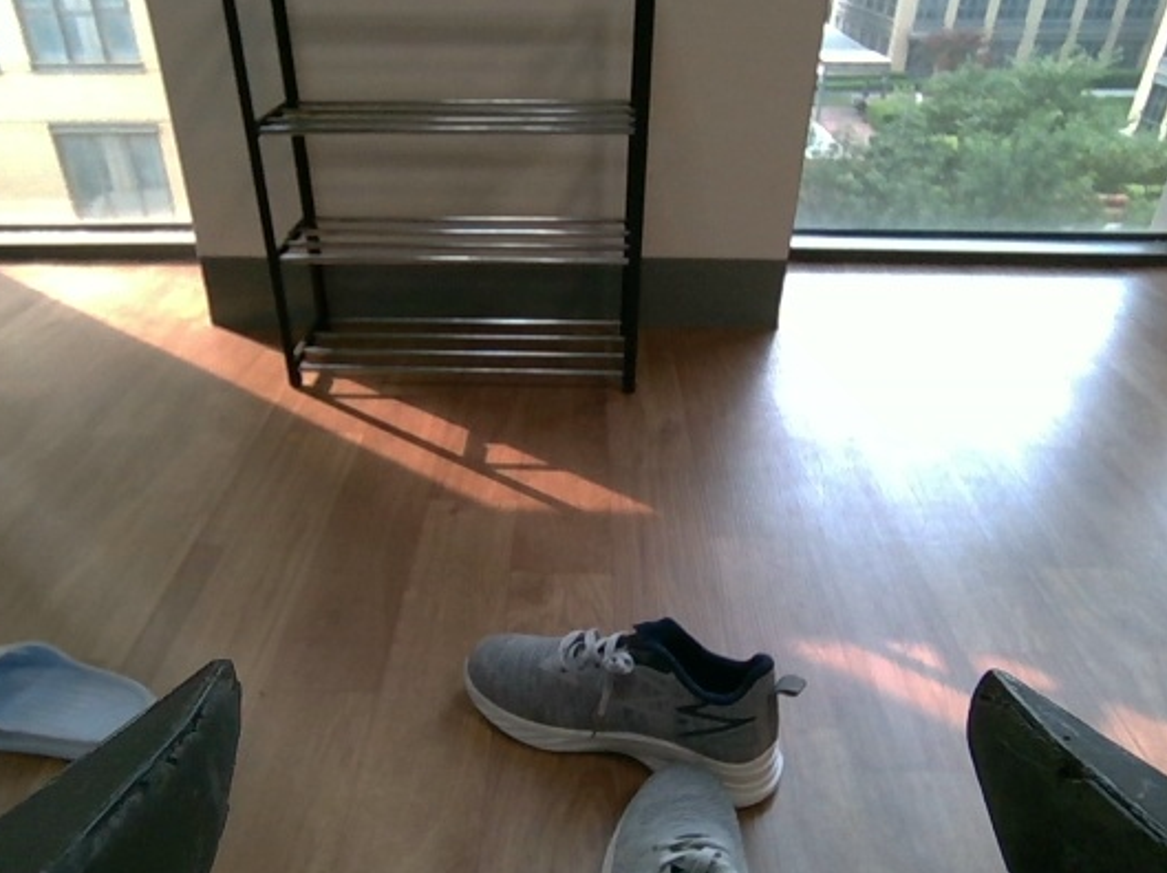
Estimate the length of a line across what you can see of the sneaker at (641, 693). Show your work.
True size ≈ 25.3 cm
Edges: (476, 646), (777, 733)
Size in the image = √((777 - 476)² + (733 - 646)²) = 313 px
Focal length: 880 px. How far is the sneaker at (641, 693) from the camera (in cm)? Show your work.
Depth = focal length × true size / size in the image = 880 × 25.3 / 313 = 71.1 cm
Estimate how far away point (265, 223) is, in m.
1.247
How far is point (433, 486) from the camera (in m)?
1.011
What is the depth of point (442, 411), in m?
1.169
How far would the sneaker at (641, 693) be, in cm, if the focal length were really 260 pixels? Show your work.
Depth = focal length × true size / size in the image = 260 × 25.3 / 313 = 21.0 cm
